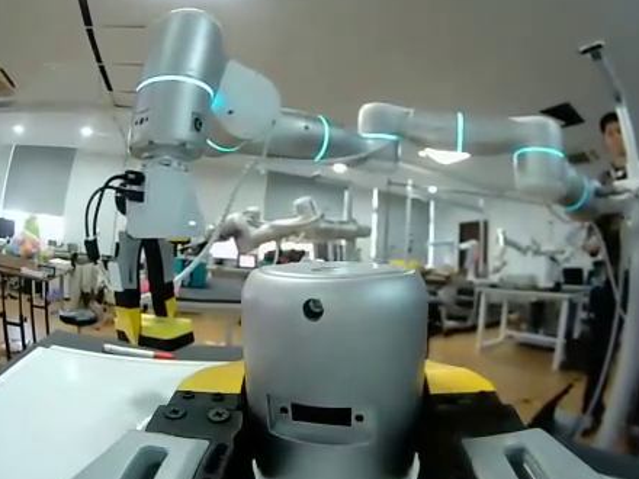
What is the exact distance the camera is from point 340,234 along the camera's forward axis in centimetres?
201.8

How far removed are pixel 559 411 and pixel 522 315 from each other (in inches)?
125.50

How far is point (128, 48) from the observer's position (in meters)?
1.944

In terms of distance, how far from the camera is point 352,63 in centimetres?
236.1

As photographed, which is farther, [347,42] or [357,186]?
[357,186]

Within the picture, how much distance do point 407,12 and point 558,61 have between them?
1360 millimetres

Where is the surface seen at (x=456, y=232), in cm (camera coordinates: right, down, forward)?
(238.1, -10.6, 498.4)

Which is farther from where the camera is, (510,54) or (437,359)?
(437,359)

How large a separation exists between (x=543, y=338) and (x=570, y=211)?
2.815 m

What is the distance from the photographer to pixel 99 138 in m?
3.688

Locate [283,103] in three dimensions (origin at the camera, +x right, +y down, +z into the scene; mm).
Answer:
(-416, -1515, 3199)

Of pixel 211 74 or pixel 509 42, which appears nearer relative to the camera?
pixel 211 74

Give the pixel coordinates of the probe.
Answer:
[334,367]

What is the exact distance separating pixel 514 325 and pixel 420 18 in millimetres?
4005

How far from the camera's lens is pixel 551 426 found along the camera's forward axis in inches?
29.08

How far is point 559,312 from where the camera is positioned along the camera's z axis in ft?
8.519

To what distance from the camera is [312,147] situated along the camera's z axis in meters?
0.563

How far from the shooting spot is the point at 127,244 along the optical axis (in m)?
0.287
